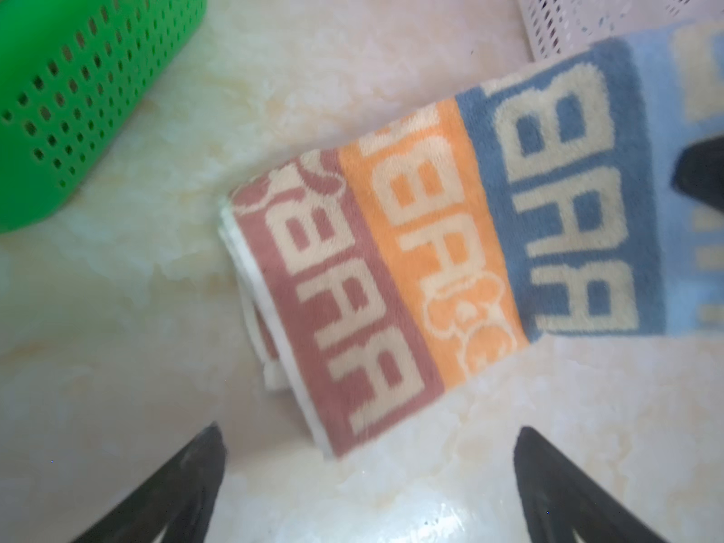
> Who is nearer to the camera, the point at column 442, row 186 or the point at column 635, row 434? Use a full sentence.
When the point at column 442, row 186 and the point at column 635, row 434 are compared by distance to the camera, the closer is the point at column 442, row 186.
> Need to know the nearer one: the point at column 645, row 369 or the point at column 261, row 220. Use a full sentence.
When the point at column 645, row 369 and the point at column 261, row 220 are compared by distance to the camera, the closer is the point at column 261, row 220.
> Depth reading at the point at column 113, row 450 in m? Use a full sentence.
The camera is separated from the point at column 113, row 450 by 0.136 meters.
> What's the distance to the point at column 283, row 266 from the camera position in m? Use a full sentence.
The picture puts the point at column 283, row 266 at a depth of 0.157 meters.
